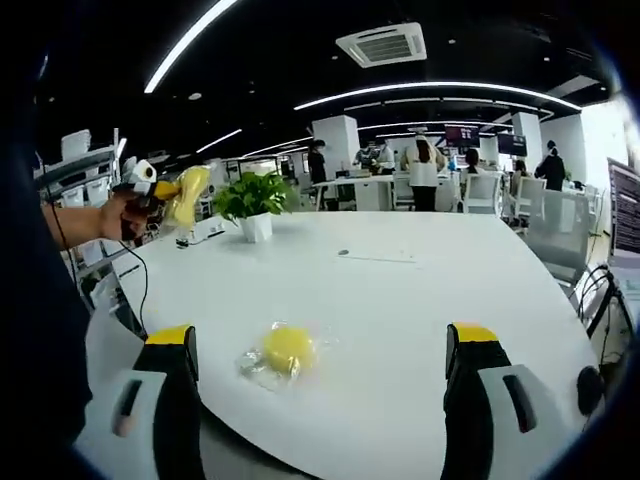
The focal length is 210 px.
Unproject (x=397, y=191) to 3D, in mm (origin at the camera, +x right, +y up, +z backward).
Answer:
(1246, 752, -3277)

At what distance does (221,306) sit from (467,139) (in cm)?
348.9

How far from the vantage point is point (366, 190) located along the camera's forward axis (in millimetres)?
3304

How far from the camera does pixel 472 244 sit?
631mm

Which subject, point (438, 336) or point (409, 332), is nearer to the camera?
point (438, 336)

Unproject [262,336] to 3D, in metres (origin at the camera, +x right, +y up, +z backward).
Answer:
(-0.117, -0.196, -0.371)

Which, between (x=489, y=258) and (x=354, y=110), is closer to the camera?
(x=489, y=258)

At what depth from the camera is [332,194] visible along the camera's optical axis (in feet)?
15.22

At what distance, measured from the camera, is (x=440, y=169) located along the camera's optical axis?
7.873 feet

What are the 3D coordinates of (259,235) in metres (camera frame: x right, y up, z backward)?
(-0.288, 0.007, -0.945)

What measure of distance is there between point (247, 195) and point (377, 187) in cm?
273.6

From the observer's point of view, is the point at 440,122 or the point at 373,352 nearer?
the point at 373,352

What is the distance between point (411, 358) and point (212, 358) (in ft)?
1.15

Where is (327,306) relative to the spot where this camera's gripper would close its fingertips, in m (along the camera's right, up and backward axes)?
(0.001, -0.099, -0.323)

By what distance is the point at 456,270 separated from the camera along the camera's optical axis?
0.49 m

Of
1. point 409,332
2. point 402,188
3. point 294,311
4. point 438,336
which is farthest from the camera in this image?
point 402,188

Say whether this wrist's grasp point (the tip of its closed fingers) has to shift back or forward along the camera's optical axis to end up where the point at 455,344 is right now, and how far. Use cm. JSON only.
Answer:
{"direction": "back", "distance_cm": 5.2}

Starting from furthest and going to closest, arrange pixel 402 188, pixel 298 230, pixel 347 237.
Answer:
pixel 402 188 → pixel 298 230 → pixel 347 237

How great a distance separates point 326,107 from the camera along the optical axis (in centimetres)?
465.3

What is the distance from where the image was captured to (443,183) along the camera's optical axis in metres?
2.82

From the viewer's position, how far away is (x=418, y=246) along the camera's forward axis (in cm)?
69.4

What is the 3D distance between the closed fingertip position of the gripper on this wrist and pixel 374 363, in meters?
0.22

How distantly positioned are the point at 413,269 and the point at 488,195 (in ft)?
6.58

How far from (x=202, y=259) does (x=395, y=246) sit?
80.7cm

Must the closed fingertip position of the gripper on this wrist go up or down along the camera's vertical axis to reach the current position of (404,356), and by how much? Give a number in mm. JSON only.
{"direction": "down", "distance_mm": 137}

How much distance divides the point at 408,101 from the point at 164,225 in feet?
18.63

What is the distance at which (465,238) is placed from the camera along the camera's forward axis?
69.2 cm
